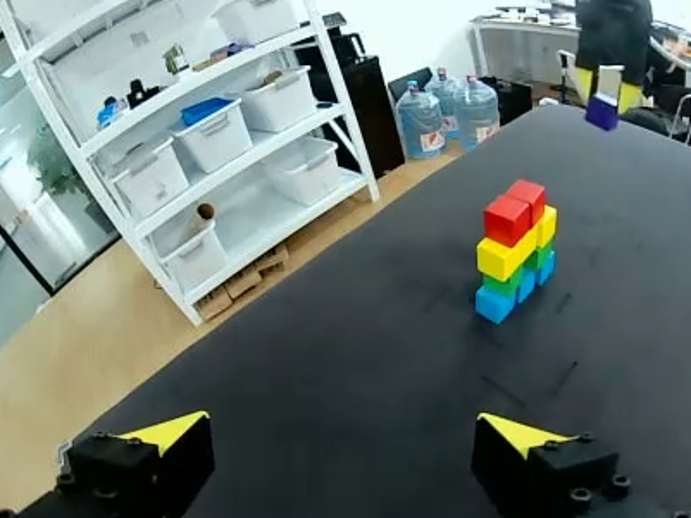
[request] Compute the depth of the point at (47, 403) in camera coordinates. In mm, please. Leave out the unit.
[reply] 1435
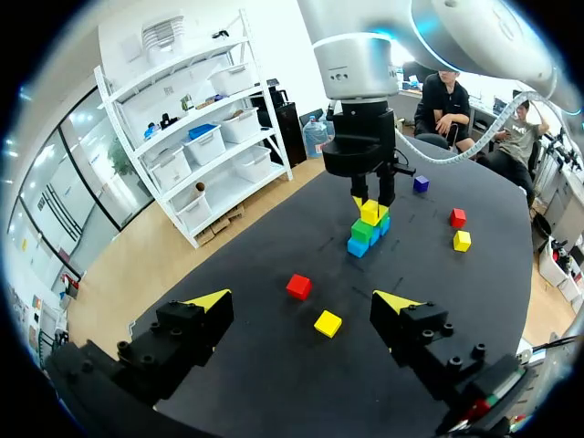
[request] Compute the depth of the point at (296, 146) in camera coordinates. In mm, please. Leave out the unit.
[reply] 1913
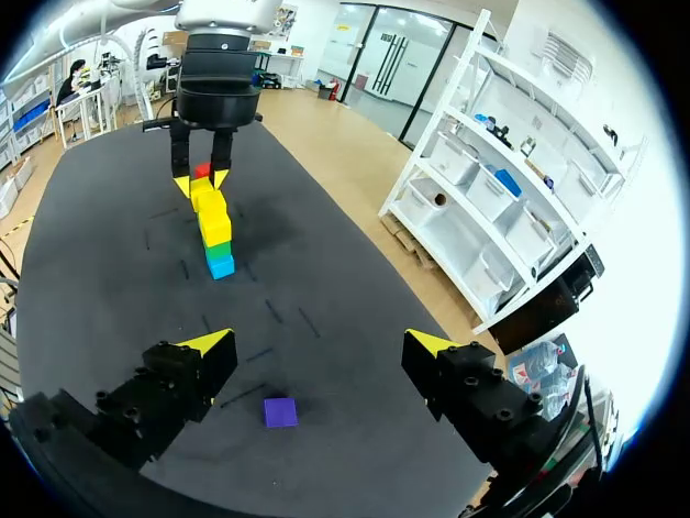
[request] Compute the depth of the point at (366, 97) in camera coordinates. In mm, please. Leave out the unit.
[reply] 3050
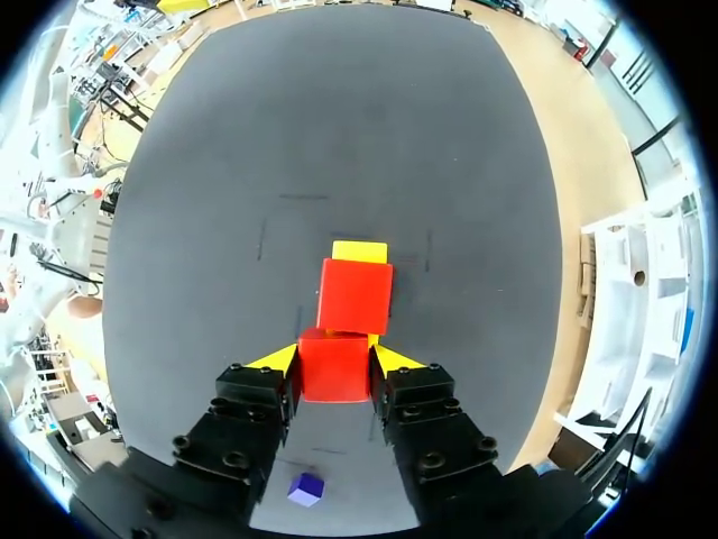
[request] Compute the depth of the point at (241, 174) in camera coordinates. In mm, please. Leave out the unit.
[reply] 242
